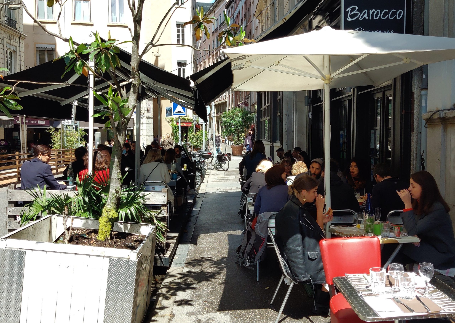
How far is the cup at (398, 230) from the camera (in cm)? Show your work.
Edge pixels: (398, 224), (398, 237)
Physical size parallel to the image plane ≈ 12.5 cm
Size in the image = 237 - 224 = 13 px
Focal length ≈ 410 px
Depth = focal length * physical size / size in the image = 410 * 12.5 / 13 = 394.2 cm
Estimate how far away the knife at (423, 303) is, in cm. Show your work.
Edge pixels: (416, 295), (430, 312)
Physical size parallel to the image plane ≈ 13.4 cm
Size in the image = sqrt((430 - 416)^2 + (312 - 295)^2) = 22 px
Depth = focal length * physical size / size in the image = 410 * 13.4 / 22 = 249.7 cm
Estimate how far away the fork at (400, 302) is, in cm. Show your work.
Edge pixels: (392, 296), (413, 312)
Physical size parallel to the image plane ≈ 16.2 cm
Size in the image = sqrt((413 - 392)^2 + (312 - 296)^2) = 26 px
Depth = focal length * physical size / size in the image = 410 * 16.2 / 26 = 255.5 cm
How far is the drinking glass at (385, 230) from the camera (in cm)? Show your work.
Edge pixels: (385, 221), (385, 237)
Physical size parallel to the image plane ≈ 15.8 cm
Size in the image = 237 - 221 = 16 px
Depth = focal length * physical size / size in the image = 410 * 15.8 / 16 = 404.9 cm
